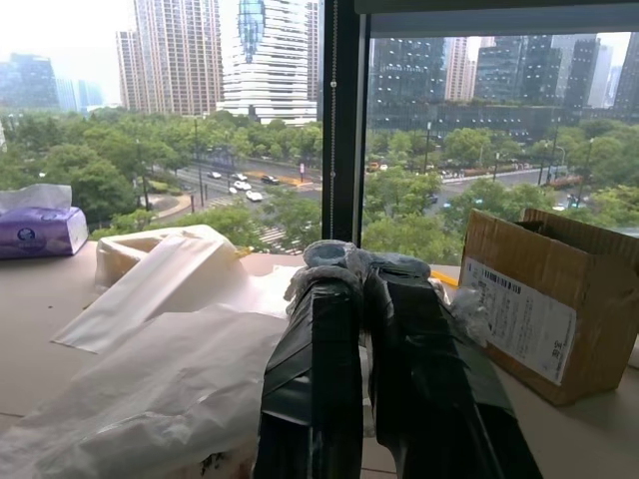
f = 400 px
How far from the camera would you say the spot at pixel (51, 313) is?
Roughly 0.438 meters.
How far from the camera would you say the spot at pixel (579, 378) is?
Roughly 0.327 meters.
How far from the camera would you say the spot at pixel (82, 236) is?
Roughly 0.665 meters.
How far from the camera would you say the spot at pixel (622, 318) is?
Roughly 0.321 meters.
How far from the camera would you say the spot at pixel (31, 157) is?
Roughly 0.836 meters.
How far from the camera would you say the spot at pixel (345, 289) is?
Roughly 0.081 meters.
